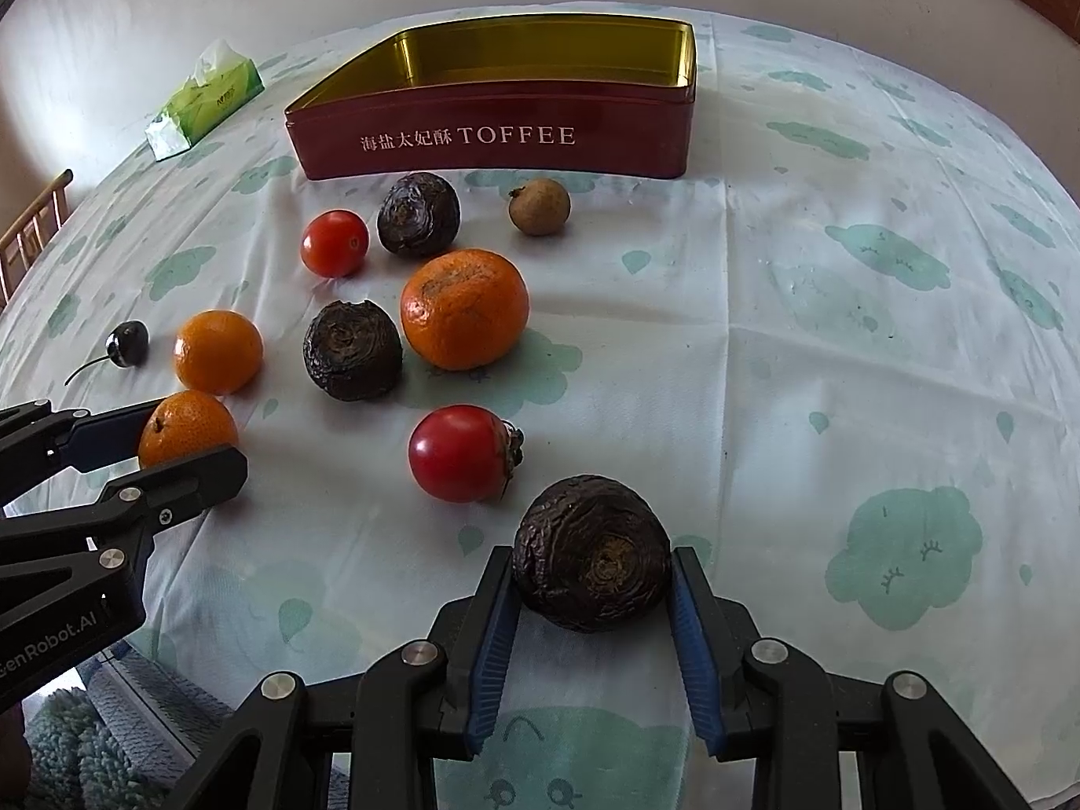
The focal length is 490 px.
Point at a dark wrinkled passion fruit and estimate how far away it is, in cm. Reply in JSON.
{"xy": [591, 563], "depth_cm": 10.6}
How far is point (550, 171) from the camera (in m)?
0.22
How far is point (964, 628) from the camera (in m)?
0.11
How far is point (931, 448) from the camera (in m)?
0.14
